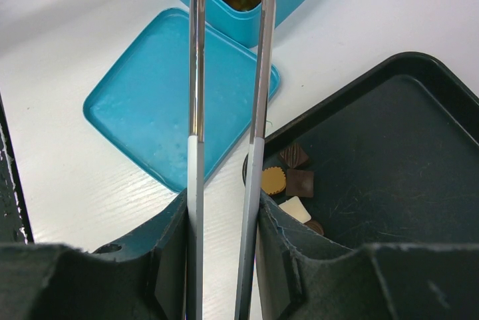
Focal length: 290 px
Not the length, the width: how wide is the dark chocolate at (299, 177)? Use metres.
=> It's about 0.026m across.
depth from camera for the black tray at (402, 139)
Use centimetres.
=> Around 30.3cm.
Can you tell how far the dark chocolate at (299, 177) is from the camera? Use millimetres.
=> That's 291mm.
